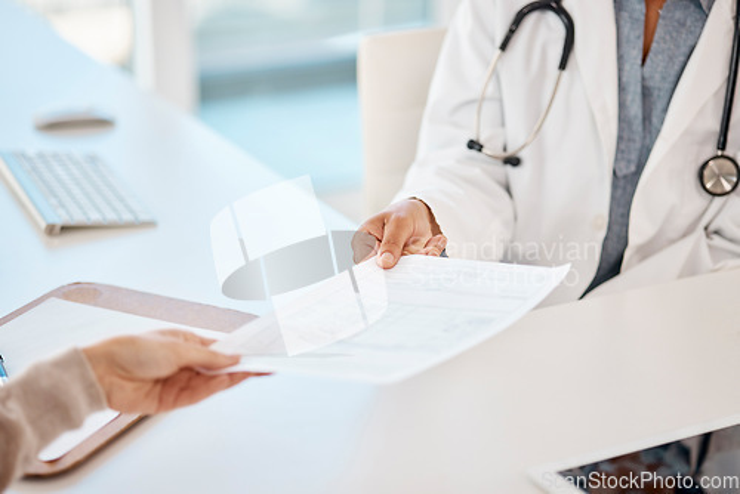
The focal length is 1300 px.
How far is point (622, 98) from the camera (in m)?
1.780
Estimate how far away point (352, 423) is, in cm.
121.9
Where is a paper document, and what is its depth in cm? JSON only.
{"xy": [391, 318], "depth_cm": 122.0}
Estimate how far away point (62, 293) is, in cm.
148.0
